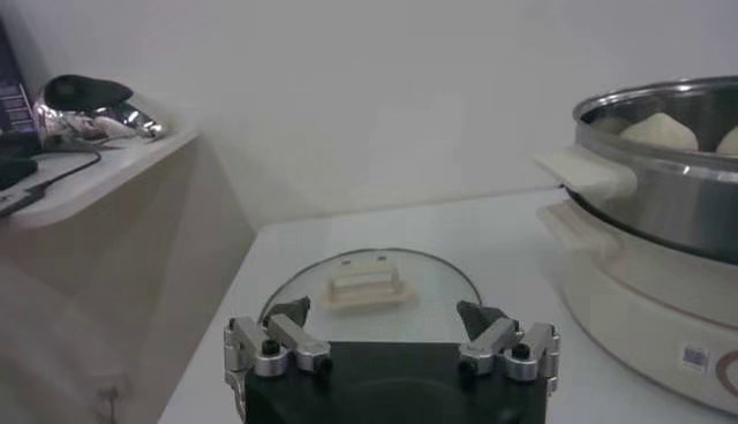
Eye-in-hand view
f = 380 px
Would pixel (590, 302) be farther from the viewpoint than pixel (231, 252)? Yes or no?
Answer: No
I want to know how far pixel (4, 227) is from the camera.
Answer: 37 centimetres, roughly.
Find how much deeper pixel (204, 97) is than pixel (190, 383) in this image.
Answer: Something like 23 centimetres.
distance pixel (204, 97) and pixel (190, 383)
Answer: Close to 45 centimetres.
How far is pixel (631, 67) to pixel (398, 127)?
Answer: Just about 39 centimetres.
Need depth of pixel (631, 67) from the camera.
Answer: The camera is 62 centimetres from pixel (631, 67).
